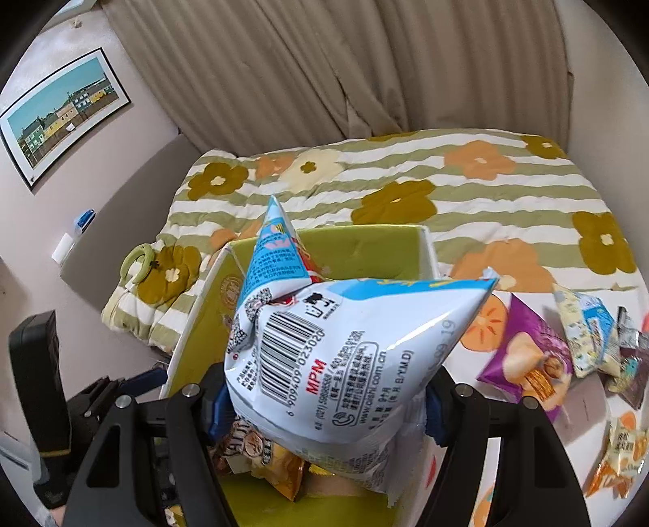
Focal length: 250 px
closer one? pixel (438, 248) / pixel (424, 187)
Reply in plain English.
Between pixel (438, 248) and pixel (424, 187), the lens is nearest to pixel (438, 248).
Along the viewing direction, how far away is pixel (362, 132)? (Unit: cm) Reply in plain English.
The camera's distance to pixel (362, 132) comes out to 110.6 centimetres.
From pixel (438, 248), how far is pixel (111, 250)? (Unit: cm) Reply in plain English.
From pixel (438, 248) to pixel (111, 250) it is 132.0 centimetres.
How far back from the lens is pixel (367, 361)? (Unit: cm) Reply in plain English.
Measured from the camera, pixel (367, 361) is 6.1 centimetres away.
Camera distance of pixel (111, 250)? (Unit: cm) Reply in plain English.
Measured from the camera, pixel (111, 250) is 84.8 centimetres away.
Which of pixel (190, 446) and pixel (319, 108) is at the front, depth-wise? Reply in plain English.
Of pixel (190, 446) and pixel (319, 108), the shallower in depth is pixel (190, 446).
